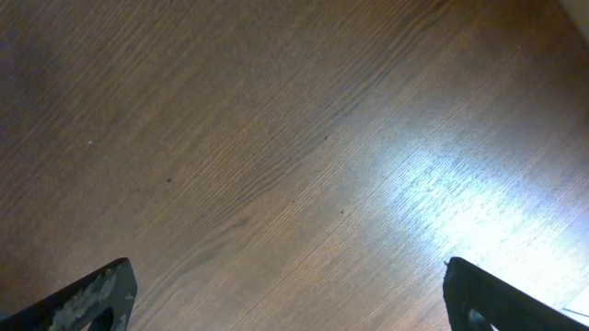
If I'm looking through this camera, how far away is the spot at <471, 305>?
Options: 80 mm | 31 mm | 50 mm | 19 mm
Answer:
80 mm
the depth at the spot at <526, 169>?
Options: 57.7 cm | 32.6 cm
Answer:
32.6 cm
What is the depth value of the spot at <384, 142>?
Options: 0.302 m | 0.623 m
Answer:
0.302 m
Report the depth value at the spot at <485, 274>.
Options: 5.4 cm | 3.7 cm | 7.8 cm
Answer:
7.8 cm
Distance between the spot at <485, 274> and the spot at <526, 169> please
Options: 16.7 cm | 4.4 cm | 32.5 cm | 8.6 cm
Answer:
32.5 cm
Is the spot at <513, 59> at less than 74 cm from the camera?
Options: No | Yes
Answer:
Yes
